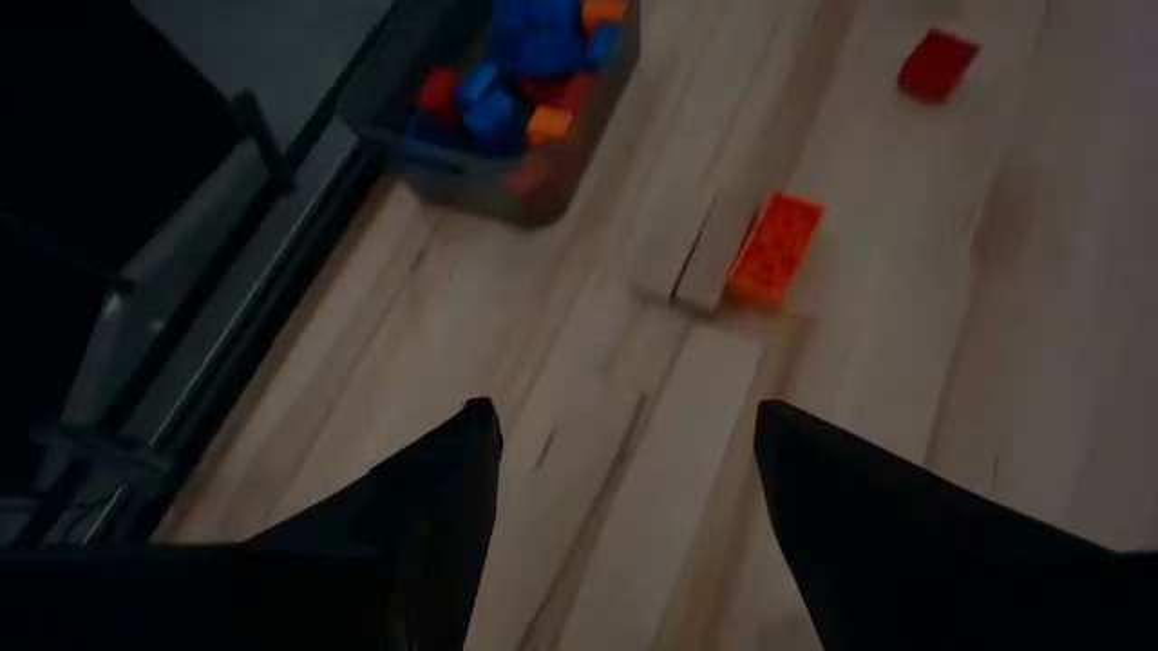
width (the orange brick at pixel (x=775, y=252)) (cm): 3
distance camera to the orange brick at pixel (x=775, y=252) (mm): 329
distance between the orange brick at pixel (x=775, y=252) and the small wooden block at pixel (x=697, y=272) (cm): 5
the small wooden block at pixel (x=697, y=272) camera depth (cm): 35
